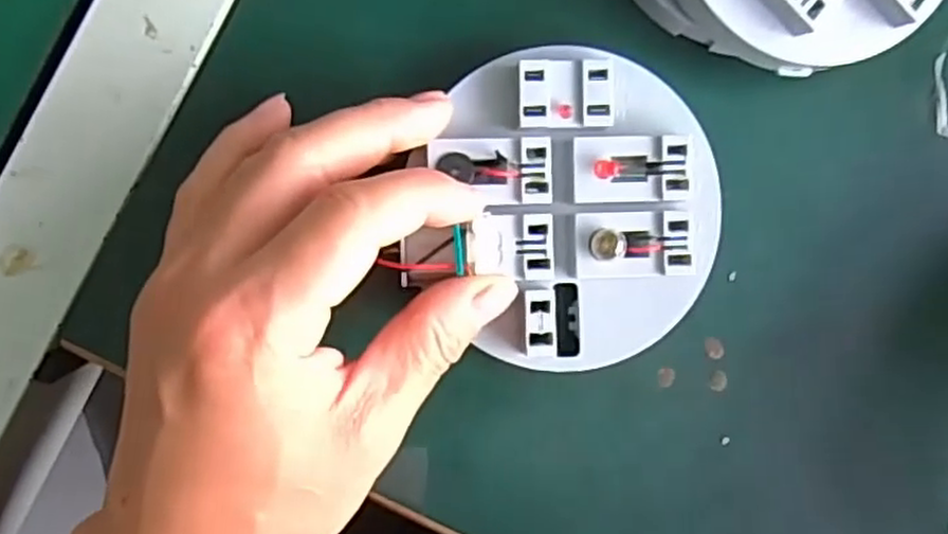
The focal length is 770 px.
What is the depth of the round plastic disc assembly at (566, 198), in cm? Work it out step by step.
Opposite edges: (564, 45), (564, 372)
True size ≈ 10.3 cm
Size in pixels = 372 - 45 = 327 px
Distance from the camera = focal length × true size / size in pixels = 770 × 10.3 / 327 = 24.3 cm
